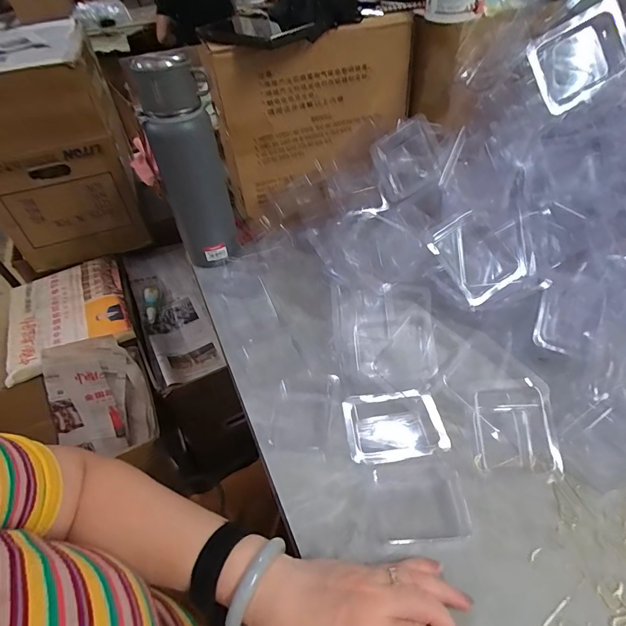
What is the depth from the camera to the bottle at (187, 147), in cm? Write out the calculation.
Opposite edges: (153, 53), (218, 265)
Actual size parallel to the image plane ~ 30.2 cm
Size in the image = sqrt((218 - 153)**2 + (265 - 53)**2) = 222 px
Focal length ~ 390 px
Depth = focal length * actual size / size in the image = 390 * 30.2 / 222 = 53.1 cm
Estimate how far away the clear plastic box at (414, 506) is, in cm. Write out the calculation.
Opposite edges: (370, 502), (466, 503)
Actual size parallel to the image plane ~ 8.5 cm
Size in the image = sqrt((466 - 370)**2 + (503 - 502)**2) = 96 px
Depth = focal length * actual size / size in the image = 390 * 8.5 / 96 = 34.5 cm
